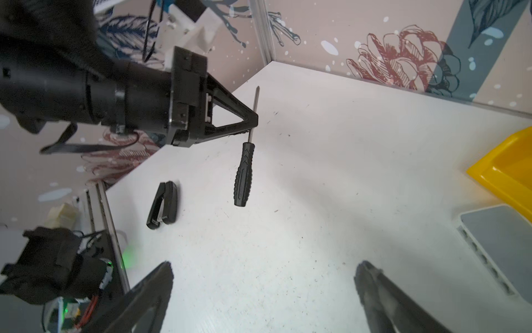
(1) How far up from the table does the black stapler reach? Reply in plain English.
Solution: The black stapler stands 0.028 m high.
